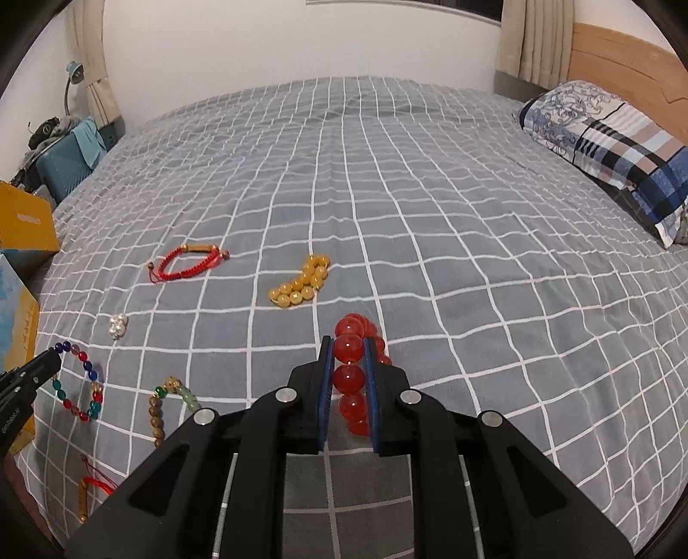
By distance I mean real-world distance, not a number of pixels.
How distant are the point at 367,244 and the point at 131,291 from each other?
25.4 centimetres

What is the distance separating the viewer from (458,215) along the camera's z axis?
0.28 metres

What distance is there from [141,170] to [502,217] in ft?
2.72

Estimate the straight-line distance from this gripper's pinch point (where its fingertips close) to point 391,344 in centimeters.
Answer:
5.8

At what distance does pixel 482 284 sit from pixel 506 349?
6.3 centimetres

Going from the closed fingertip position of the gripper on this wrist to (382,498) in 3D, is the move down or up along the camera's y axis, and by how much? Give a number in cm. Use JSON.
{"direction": "down", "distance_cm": 8.5}

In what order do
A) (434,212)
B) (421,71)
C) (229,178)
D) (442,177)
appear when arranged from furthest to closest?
(421,71) → (229,178) → (442,177) → (434,212)

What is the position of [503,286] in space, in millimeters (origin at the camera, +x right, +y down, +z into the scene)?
(133, 5, 205)

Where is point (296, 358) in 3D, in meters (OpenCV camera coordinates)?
(-0.038, 0.053, 0.172)

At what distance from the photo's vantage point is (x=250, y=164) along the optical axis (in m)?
0.43

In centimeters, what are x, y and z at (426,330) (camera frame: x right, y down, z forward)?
(5.5, 3.7, 18.7)

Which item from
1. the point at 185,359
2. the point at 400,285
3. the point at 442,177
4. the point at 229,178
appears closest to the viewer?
the point at 185,359

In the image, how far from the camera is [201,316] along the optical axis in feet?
0.63

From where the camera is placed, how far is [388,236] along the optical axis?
9.99 inches

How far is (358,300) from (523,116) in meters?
0.89

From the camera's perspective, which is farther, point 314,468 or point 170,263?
point 170,263

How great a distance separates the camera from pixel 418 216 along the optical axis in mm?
279

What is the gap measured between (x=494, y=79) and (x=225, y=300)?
4.261 feet

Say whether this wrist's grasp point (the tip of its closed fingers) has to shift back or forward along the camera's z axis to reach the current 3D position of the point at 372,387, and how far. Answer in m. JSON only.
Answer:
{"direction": "back", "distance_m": 0.049}

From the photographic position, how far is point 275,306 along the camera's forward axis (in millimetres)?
201

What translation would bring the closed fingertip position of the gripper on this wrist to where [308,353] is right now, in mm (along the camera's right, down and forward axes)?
(-31, 13, 45)

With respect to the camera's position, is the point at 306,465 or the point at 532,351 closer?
the point at 306,465

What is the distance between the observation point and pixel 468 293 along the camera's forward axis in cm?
20.4

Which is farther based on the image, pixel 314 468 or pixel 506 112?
pixel 506 112

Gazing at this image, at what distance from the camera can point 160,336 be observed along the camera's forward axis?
0.18 metres

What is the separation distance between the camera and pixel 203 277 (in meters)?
0.22

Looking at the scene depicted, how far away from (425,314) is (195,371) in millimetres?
178
